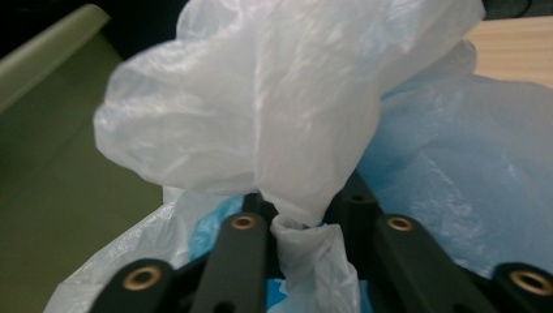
Q1. Work out how far point x=369, y=248 is from the camera's viewpoint. Answer in millimetres.
A1. 76

Q2. distance from point x=279, y=71 to point x=416, y=13, in millimetres?
A2. 41

Q3. what depth is point x=196, y=270 at
Answer in millimetres.
A3. 65

Q4. Looking at this photo, what's the depth of point x=360, y=132, in millimetres?
A4. 79

